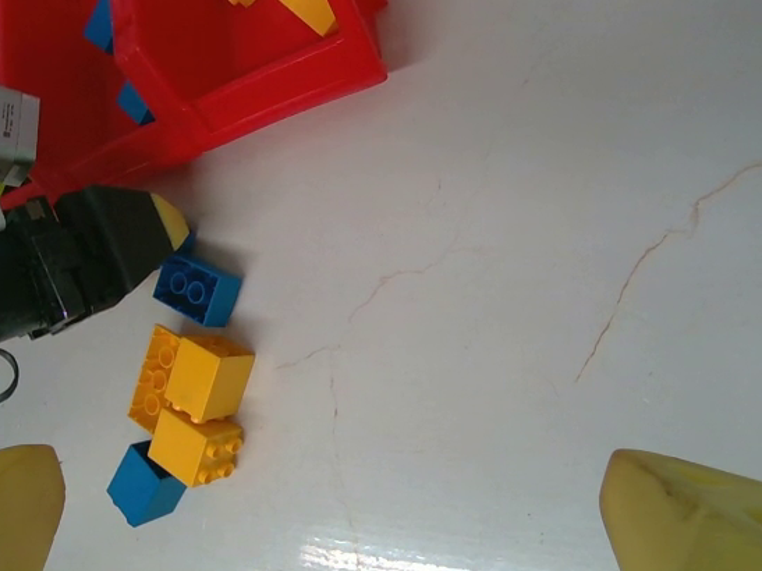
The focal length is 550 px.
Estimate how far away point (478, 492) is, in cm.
25.4
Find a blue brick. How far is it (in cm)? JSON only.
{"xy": [99, 28], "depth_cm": 37.1}
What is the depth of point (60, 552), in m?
0.41
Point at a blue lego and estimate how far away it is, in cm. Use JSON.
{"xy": [142, 490], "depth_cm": 32.2}
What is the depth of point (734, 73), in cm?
21.4
